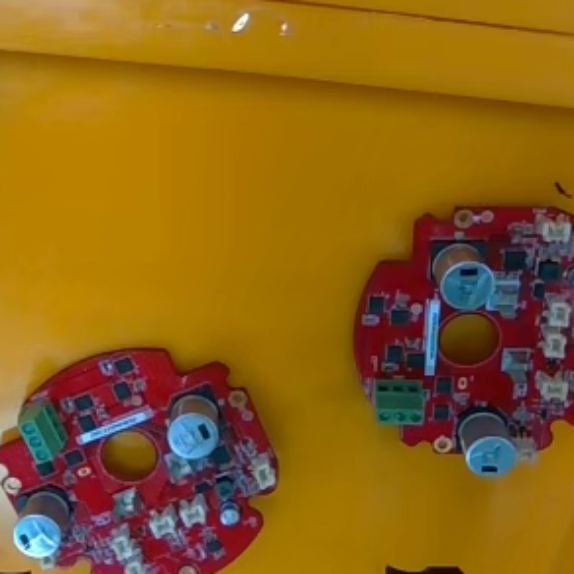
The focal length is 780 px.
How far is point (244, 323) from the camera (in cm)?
25.4
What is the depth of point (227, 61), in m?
0.162
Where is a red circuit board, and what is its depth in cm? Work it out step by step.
Pixel: (97, 400)
Opposite edges: (68, 506), (255, 413)
Size in pixels = √((255 - 68)² + (506 - 413)²) = 209 px
True size ≈ 7.3 cm
Depth = focal length × true size / size in pixels = 780 × 7.3 / 209 = 27.2 cm
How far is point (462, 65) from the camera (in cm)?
16.3
